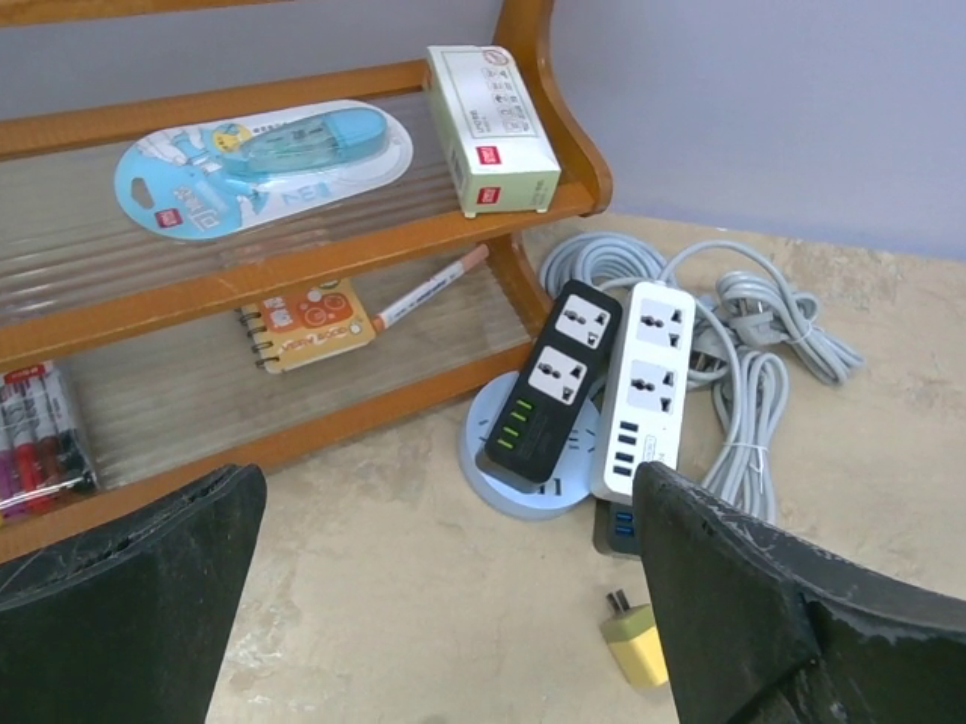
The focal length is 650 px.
Q1. Measuring sideways from the white power strip @ x=645, y=392, which edge of the frame, right or left, could a ruler reach only in the longest distance?
A1. Left.

Q2. Cropping in from just one edge, from which edge, bottom or top, would the round blue socket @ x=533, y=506 survive longer than the white power strip @ x=645, y=392?
A2. Top.

